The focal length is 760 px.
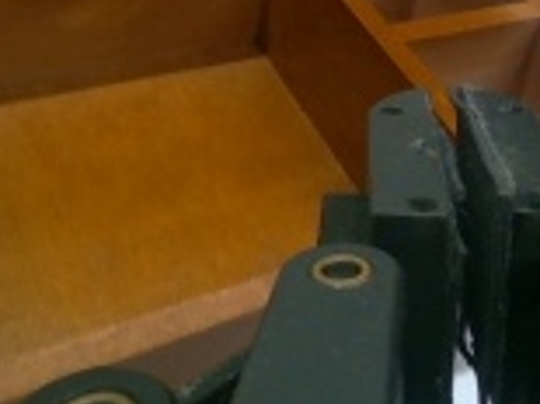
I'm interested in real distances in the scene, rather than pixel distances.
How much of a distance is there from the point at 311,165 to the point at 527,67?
7.7 centimetres

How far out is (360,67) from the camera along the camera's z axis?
21.2 centimetres

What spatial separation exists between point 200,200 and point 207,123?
0.104ft

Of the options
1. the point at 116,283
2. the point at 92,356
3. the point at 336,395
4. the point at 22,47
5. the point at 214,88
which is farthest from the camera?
the point at 214,88

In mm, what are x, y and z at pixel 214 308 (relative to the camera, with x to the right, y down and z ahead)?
(-10, 19, 142)

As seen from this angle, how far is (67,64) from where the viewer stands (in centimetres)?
24.1

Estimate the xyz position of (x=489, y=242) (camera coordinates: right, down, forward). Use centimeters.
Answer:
(2.4, 0.4, 8.2)

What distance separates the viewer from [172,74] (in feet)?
0.826

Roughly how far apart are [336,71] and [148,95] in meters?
0.062

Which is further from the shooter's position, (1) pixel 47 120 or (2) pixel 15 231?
(1) pixel 47 120

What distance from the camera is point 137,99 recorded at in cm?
24.3

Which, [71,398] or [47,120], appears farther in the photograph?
[47,120]

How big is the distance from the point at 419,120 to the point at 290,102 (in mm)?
156

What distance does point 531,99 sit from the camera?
239 millimetres

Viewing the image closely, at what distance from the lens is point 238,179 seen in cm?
22.7

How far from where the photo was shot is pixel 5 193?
0.213 m

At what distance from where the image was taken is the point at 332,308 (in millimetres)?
67

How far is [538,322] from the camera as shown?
79 mm

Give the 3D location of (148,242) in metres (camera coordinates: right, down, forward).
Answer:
(-0.032, 0.010, 0.208)

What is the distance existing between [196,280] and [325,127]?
0.068 metres

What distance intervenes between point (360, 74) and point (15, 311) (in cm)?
10.8

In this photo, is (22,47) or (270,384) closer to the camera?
(270,384)

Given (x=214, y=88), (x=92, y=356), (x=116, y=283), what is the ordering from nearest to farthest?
(x=92, y=356)
(x=116, y=283)
(x=214, y=88)
